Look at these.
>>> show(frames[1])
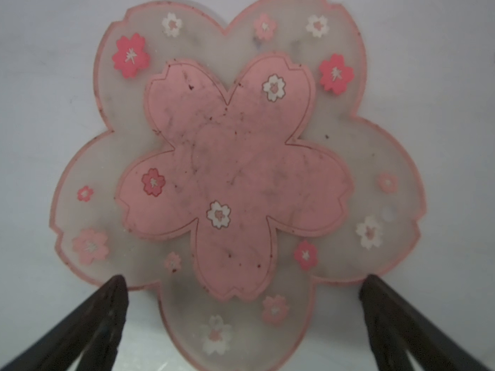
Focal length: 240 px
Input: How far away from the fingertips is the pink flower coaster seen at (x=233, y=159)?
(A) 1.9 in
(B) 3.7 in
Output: (A)
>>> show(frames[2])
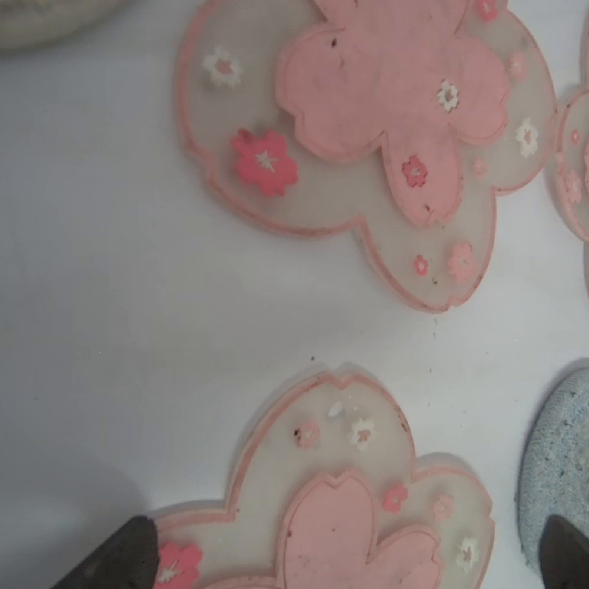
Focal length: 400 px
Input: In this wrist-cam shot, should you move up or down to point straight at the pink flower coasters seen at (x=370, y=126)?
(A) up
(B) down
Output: (A)
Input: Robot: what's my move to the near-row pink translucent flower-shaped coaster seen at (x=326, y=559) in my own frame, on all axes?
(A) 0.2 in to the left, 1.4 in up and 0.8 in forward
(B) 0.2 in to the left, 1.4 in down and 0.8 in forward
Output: (B)
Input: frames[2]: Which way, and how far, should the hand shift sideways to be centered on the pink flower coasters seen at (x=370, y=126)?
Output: 0.4 in to the right.
